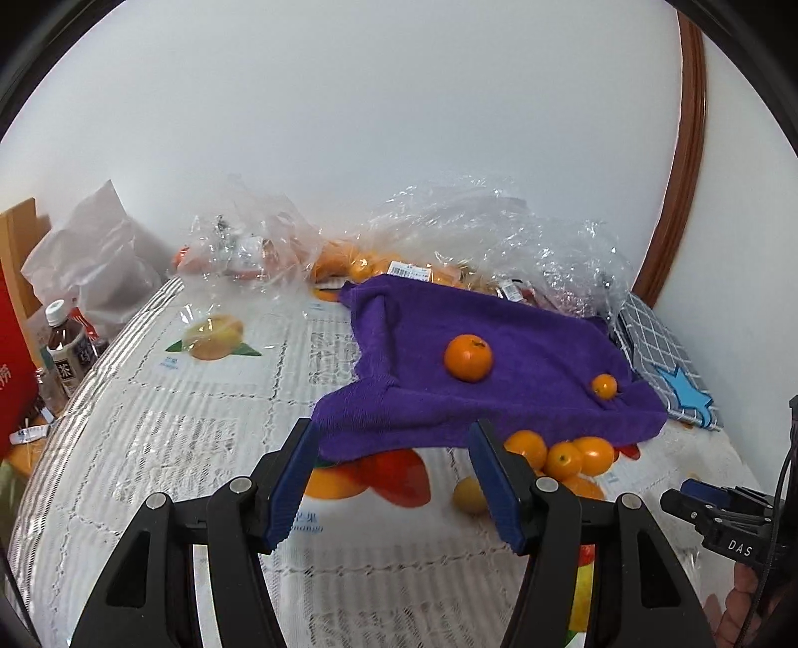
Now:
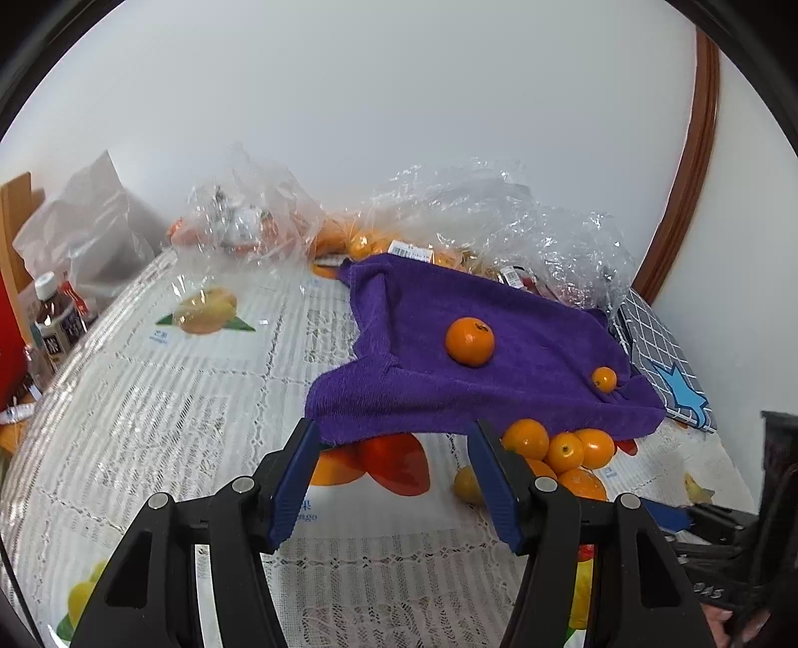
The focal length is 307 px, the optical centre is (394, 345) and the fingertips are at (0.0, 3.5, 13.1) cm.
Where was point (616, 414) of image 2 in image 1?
[616, 420]
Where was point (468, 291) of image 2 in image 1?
[465, 308]
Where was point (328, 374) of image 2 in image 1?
[331, 395]
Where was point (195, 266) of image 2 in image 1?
[201, 294]
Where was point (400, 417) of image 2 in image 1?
[401, 434]
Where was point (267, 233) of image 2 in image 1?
[269, 260]
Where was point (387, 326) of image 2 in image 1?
[387, 347]
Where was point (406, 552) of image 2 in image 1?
[407, 560]
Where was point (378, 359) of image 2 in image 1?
[378, 379]
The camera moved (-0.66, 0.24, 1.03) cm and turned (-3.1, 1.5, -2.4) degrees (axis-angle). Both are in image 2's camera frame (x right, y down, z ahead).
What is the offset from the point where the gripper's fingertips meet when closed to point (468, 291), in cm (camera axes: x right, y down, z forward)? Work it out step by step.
Match in image 1: (465, 308)
Lens distortion: small
Corrected for the turn = (465, 308) rotated by (3.1, -1.5, 2.4) degrees = (459, 294)
Parallax in x = 459 − 468 = -9 px, too small to triangulate
Depth ≈ 35.9 cm
Right of the camera ≈ 8.9 cm
Down from the camera ≈ -6.5 cm
From the fingertips = (right, down, depth) − fingertips = (8.9, -6.5, 35.9) − (0.0, 3.5, 13.1) = (8.9, -10.0, 22.8) cm
Would closing now pinch that exact spot? no
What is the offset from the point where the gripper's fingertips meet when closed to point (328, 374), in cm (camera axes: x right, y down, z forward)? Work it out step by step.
Match in image 1: (331, 395)
Lens distortion: small
Corrected for the turn = (331, 395) rotated by (3.1, -1.5, 2.4) degrees = (321, 375)
Parallax in x = 321 − 328 = -7 px, too small to triangulate
Depth ≈ 17.5 cm
Right of the camera = (x − centre x) × depth / focal length = (328 − 394) × 17.5 / 307 = -3.8 cm
Down from the camera = (y − centre y) × depth / focal length = (374 − 345) × 17.5 / 307 = 1.7 cm
From the fingertips = (right, down, depth) − fingertips = (-3.8, 1.7, 17.5) − (0.0, 3.5, 13.1) = (-3.8, -1.8, 4.4) cm
Would closing now pinch that exact spot? no
